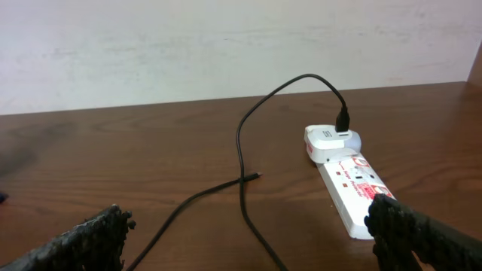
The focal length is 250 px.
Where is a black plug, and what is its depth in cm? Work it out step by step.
Position in the image: (342, 125)
Edges: (342, 108), (342, 132)
Size in pixels = 132 - 108 = 24 px
Real size ~ 3.3 cm
Depth = focal length * real size / size in pixels = 250 * 3.3 / 24 = 34.4 cm
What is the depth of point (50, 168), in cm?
42.0
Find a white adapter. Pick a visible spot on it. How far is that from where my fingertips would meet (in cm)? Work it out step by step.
Where the fingertips would meet: pixel (238, 224), depth ~ 9.5 cm
White adapter: pixel (354, 184), depth ~ 29.4 cm
Forward = object depth - fingertip depth = 29.4 - 9.5 = 19.9 cm
Right of the fingertips ~ 14.0 cm
Down from the fingertips ~ 2.5 cm
Total distance = sqrt(forward**2 + right**2 + down**2) = sqrt(19.9**2 + 14.0**2 + 2.5**2) = 24.5 cm
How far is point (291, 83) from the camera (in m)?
0.594
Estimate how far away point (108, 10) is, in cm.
51.3
